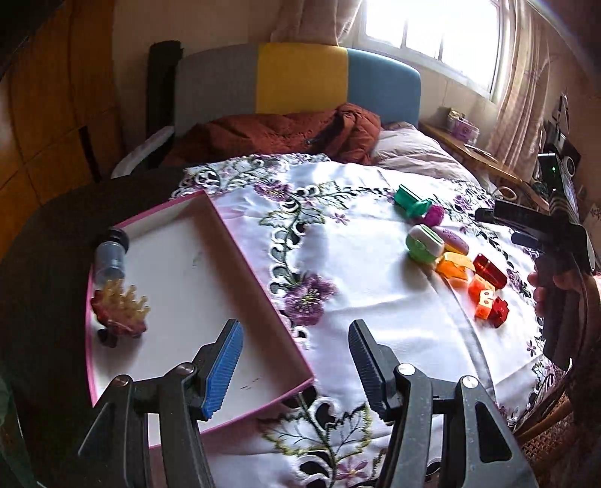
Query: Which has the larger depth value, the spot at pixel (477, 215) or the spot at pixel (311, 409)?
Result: The spot at pixel (477, 215) is the farther one.
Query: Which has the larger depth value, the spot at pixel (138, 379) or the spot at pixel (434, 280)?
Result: The spot at pixel (434, 280) is the farther one.
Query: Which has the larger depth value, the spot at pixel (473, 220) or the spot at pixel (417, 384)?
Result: The spot at pixel (473, 220) is the farther one.
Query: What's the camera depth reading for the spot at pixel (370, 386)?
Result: 7.8 centimeters or so.
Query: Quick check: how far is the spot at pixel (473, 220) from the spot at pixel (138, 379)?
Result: approx 62.6 centimeters
